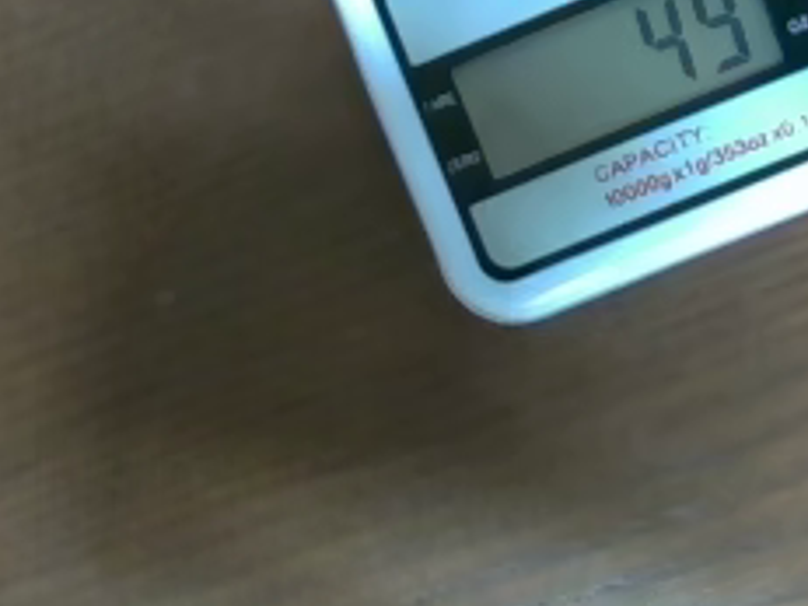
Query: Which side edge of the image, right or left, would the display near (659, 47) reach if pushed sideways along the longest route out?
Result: Left
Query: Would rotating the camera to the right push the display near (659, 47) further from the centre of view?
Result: No
